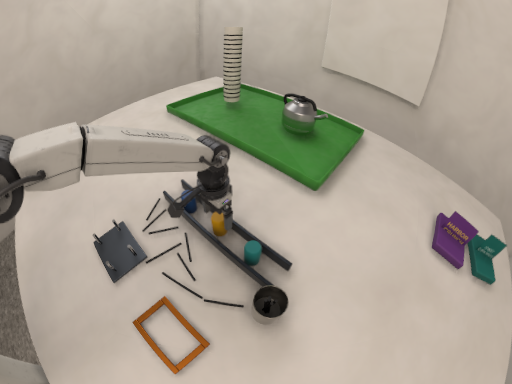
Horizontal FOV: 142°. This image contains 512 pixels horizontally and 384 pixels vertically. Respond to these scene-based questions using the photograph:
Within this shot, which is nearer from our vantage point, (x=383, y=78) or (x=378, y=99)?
(x=383, y=78)

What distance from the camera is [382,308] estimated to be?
0.397 m

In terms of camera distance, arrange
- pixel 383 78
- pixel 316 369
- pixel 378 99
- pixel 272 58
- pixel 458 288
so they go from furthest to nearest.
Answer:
1. pixel 272 58
2. pixel 378 99
3. pixel 383 78
4. pixel 458 288
5. pixel 316 369

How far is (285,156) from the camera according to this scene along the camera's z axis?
2.608 ft

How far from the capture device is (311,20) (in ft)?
3.705

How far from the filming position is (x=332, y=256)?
1.666ft

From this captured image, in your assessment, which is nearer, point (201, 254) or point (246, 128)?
point (201, 254)

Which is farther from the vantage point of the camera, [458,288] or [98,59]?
[98,59]

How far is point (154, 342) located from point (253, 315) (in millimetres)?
226

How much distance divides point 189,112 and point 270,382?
1.186 meters

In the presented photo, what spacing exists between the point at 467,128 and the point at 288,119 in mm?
1245

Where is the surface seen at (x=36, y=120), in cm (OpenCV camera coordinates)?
(-191.7, -62.4, 99.1)

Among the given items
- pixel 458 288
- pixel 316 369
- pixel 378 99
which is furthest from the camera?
pixel 378 99

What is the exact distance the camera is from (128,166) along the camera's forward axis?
0.710ft

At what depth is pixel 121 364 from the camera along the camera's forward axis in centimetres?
26.7

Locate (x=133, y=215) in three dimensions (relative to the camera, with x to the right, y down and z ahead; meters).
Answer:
(-0.374, 0.072, 0.555)

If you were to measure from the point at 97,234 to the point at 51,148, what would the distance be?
1.618ft

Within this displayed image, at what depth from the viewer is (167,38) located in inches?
63.69

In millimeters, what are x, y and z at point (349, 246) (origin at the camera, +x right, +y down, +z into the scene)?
(264, 154, 531)

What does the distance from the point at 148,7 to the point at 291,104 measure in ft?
6.131

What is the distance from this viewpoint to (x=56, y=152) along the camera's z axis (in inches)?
5.14

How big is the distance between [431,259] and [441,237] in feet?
0.316

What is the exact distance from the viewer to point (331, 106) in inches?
57.66
